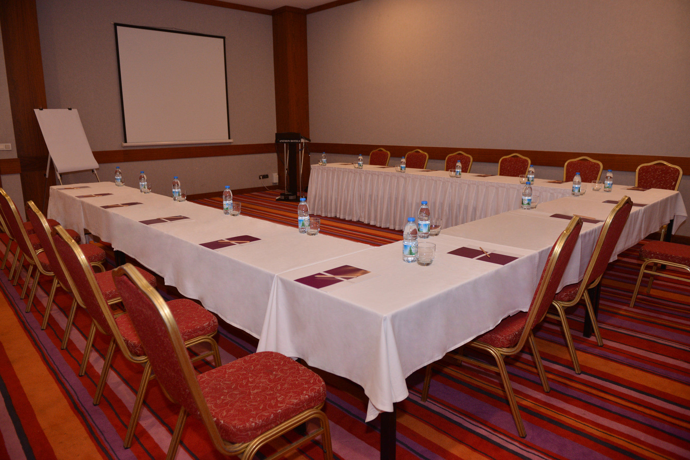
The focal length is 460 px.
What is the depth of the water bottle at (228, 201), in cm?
323.2
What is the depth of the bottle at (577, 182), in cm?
394.1
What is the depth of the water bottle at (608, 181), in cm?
417.6
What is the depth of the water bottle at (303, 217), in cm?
266.3
